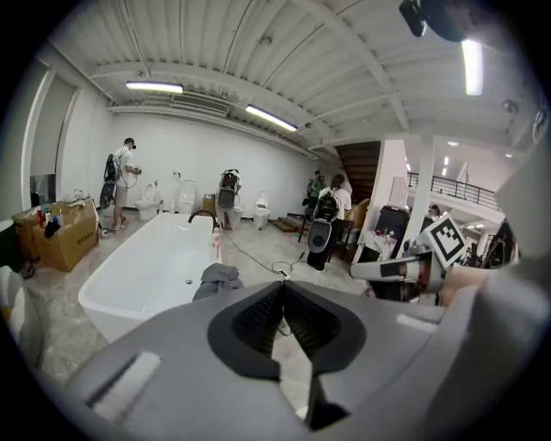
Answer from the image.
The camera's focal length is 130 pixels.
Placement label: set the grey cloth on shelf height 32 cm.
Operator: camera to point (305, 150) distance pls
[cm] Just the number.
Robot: 364
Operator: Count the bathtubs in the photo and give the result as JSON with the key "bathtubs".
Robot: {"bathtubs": 1}
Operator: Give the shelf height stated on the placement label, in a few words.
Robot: 32 cm
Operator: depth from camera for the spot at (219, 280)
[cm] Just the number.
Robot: 52
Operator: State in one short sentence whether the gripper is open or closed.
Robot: The gripper's jaws are closed at the tips.
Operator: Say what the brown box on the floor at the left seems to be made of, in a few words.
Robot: Corrugated cardboard
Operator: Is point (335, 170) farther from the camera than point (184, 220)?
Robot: yes
